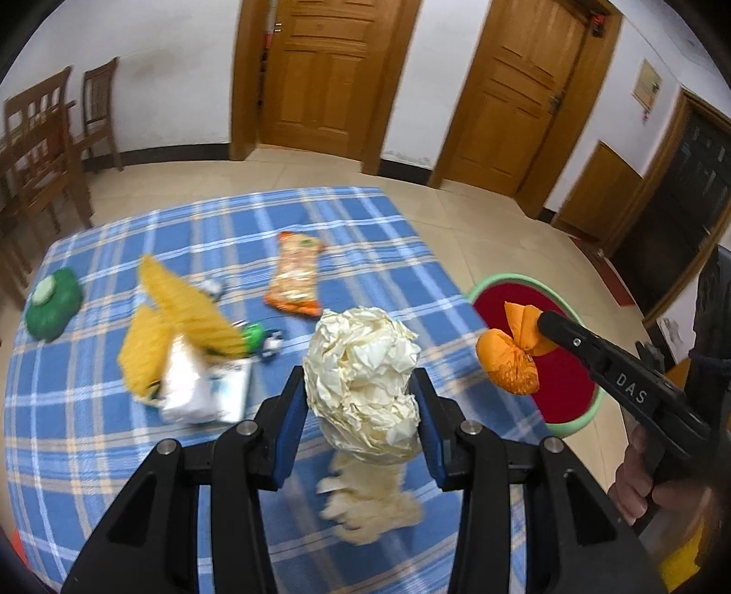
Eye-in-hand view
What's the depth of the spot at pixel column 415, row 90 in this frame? ~1298 millimeters
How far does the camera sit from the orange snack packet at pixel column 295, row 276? ~255 millimeters
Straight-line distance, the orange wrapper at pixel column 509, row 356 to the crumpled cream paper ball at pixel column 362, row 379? ~135 millimeters
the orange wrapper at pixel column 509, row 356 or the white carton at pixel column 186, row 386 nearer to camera the white carton
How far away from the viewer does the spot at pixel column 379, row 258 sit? ~323 millimeters
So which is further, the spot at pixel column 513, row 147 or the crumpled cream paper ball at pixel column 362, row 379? the spot at pixel column 513, row 147
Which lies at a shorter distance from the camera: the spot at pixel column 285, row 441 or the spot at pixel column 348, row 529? the spot at pixel column 285, row 441
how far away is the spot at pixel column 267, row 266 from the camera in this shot ~282 millimeters
